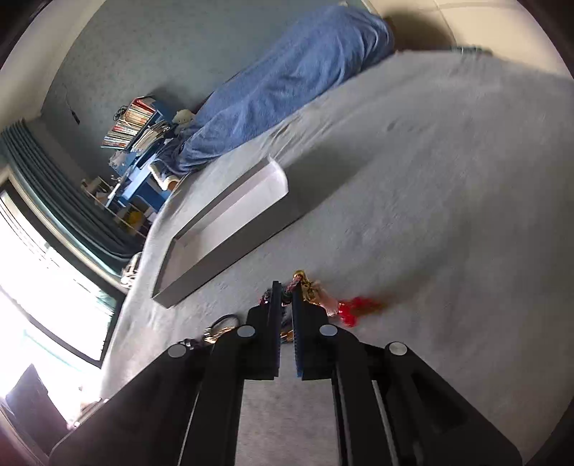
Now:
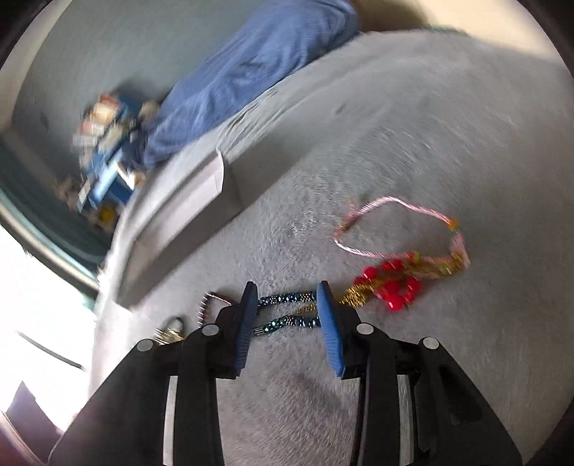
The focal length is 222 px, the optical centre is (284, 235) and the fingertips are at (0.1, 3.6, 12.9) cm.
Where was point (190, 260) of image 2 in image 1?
[248, 259]
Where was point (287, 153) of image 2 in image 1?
[347, 162]
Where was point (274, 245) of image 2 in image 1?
[346, 245]
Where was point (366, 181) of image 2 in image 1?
[427, 191]
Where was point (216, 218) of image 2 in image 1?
[279, 218]
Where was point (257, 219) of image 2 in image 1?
[323, 221]
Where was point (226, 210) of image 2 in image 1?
[291, 212]
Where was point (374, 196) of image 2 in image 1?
[435, 204]
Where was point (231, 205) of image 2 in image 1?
[296, 207]
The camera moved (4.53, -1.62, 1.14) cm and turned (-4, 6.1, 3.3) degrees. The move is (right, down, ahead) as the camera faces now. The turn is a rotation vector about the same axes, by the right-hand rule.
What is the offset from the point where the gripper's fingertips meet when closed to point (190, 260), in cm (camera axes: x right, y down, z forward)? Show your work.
In image 1: (248, 259)
Lens distortion: too large to triangulate
Estimated depth ≈ 27.5 cm
Right of the camera ≈ -12.5 cm
Down from the camera ≈ 3.2 cm
From the fingertips = (right, down, depth) - fingertips = (-12.5, 3.2, 27.5) - (0.1, 3.6, 12.9) = (-12.6, -0.4, 14.6) cm
Between the fingers? no
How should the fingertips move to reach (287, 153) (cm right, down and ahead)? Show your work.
In image 1: (347, 162)
Lens distortion: too large to triangulate
Estimated depth ≈ 28.7 cm
Right of the camera ≈ 0.4 cm
Down from the camera ≈ -11.2 cm
From the fingertips = (right, down, depth) - fingertips = (0.4, -11.2, 28.7) - (0.1, 3.6, 12.9) = (0.3, -14.8, 15.8) cm
Between the fingers? no
